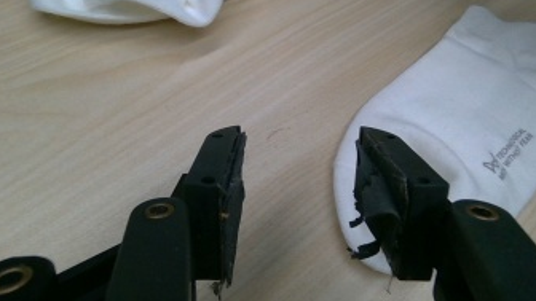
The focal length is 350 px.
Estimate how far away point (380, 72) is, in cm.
18.1
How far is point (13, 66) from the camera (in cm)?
15.2
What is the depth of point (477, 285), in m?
0.058
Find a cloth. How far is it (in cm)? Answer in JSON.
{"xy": [495, 101], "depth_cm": 18.1}
